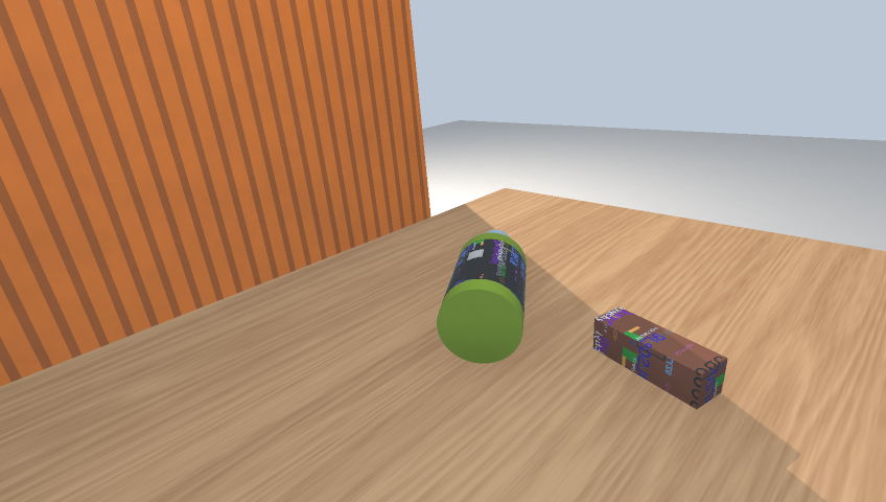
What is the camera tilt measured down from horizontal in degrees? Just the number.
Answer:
23
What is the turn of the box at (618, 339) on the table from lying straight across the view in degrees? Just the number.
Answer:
59
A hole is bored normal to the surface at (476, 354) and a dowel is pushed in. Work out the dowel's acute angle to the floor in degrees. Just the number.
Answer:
0
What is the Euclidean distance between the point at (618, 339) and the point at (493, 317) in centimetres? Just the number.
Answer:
8
